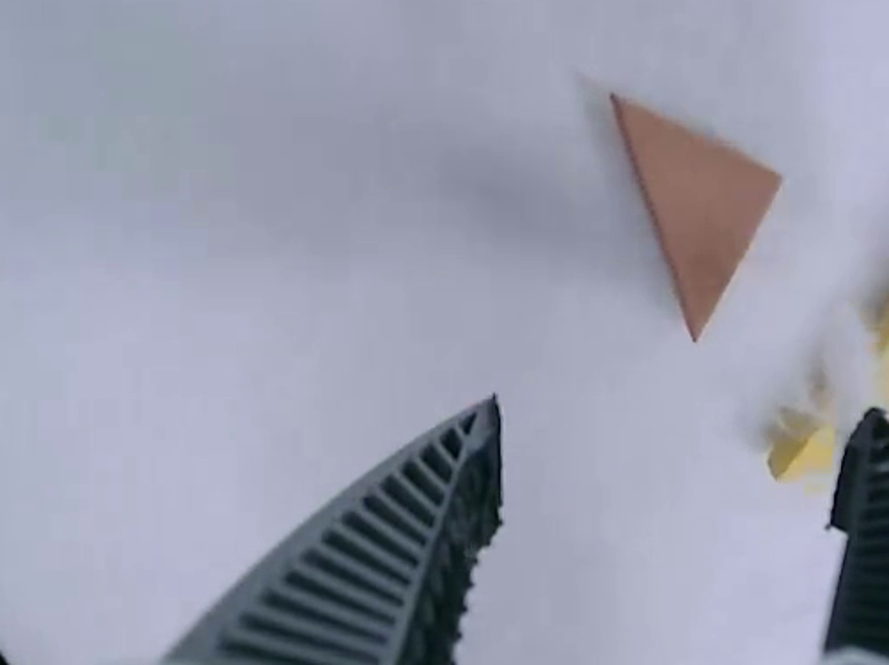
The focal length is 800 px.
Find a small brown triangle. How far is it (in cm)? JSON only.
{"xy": [708, 192], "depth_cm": 14.3}
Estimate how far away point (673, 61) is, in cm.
14.3
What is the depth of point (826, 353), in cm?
15.8
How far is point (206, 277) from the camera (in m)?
0.155
